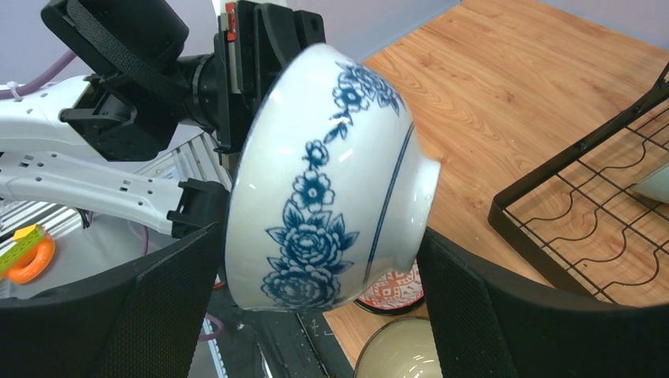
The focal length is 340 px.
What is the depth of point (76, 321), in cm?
6.5
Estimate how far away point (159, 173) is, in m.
0.71
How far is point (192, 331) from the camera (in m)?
0.12
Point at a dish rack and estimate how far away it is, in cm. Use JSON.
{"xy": [586, 230], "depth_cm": 43.8}
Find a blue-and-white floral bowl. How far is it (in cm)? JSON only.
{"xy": [335, 185], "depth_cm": 9.9}
